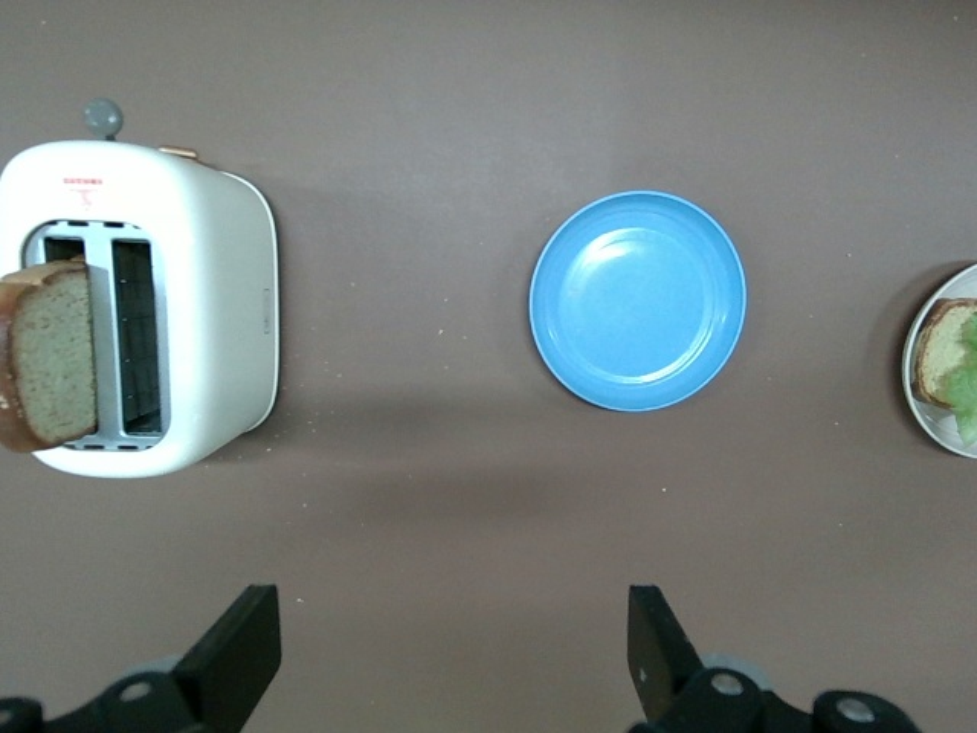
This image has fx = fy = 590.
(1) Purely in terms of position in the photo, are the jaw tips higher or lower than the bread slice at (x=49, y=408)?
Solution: Lower.
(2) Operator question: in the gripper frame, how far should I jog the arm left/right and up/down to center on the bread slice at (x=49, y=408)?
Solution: Left by 0.251 metres; up by 0.026 metres.
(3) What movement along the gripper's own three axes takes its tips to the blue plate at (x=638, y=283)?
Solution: Right by 0.144 metres; up by 0.111 metres; forward by 0.396 metres.
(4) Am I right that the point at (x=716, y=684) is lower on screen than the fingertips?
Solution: Yes.
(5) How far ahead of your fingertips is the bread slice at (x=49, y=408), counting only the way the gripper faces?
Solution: 0.182 metres.
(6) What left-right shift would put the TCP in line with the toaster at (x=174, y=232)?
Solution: Left by 0.194 metres.
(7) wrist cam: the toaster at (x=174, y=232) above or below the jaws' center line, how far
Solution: Up by 0.133 metres.
